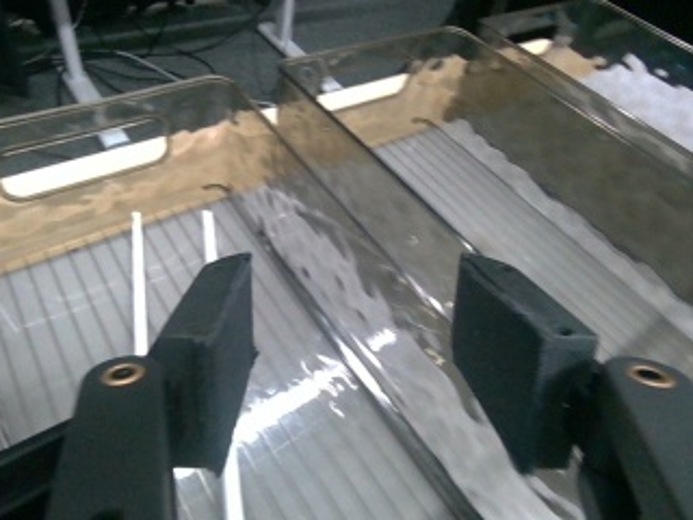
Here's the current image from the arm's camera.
Input: Tell me the distance from the viewpoint to the spot at [7, 215]. Roughly is fine.
Output: Approx. 218 mm.
Input: In this picture, how far from the camera is the spot at [479, 430]? Roughly is fine.
Output: Approx. 179 mm.
Input: Give the depth of the spot at [126, 150] relative to the camera. Roughly is fine.
Output: Approx. 245 mm.
Input: does the spot at [518, 33] sit closer to the lens than the spot at [518, 133] does
Output: No.
Input: For this image, determine the depth of the spot at [118, 57]. Roughly is fine.
Output: Approx. 1513 mm.
